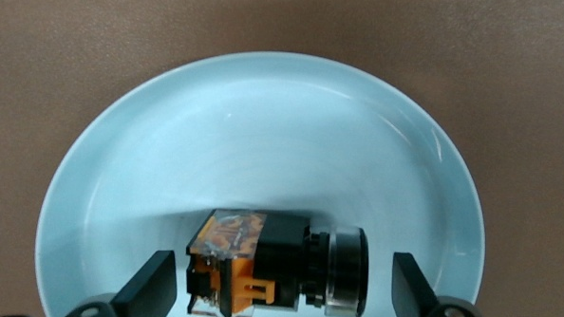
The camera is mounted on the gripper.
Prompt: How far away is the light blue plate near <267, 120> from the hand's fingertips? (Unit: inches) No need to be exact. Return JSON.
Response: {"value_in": 3}

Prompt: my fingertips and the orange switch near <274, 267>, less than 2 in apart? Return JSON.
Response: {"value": true}

